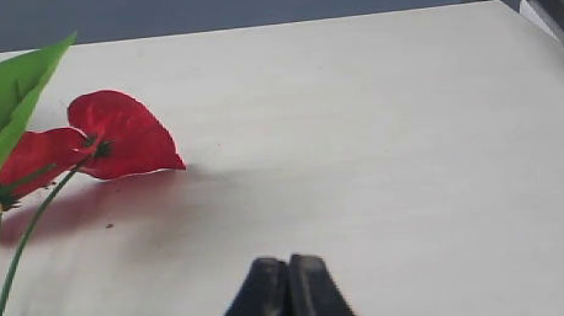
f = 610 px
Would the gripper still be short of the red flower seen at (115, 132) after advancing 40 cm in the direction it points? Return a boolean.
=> False
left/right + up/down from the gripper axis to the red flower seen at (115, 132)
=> 112 mm to the left, 63 mm down
